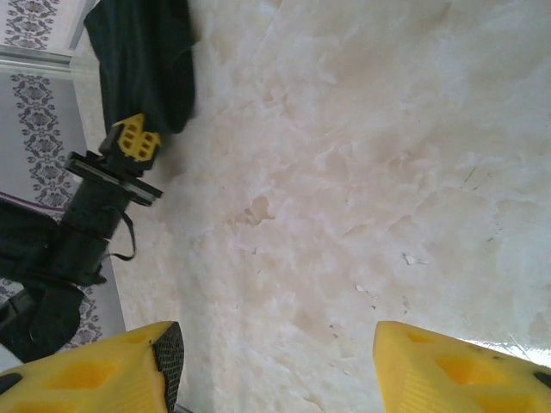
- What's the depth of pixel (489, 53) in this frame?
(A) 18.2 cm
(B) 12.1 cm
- (A) 18.2 cm
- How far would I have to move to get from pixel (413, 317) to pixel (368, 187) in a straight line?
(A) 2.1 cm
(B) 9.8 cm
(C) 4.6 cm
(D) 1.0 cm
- (B) 9.8 cm
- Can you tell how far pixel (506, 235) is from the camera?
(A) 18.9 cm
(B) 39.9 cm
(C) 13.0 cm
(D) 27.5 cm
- (A) 18.9 cm
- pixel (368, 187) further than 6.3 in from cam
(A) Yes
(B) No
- (A) Yes
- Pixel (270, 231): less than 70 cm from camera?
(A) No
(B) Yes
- (B) Yes
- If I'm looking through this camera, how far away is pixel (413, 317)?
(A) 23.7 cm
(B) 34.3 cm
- (A) 23.7 cm
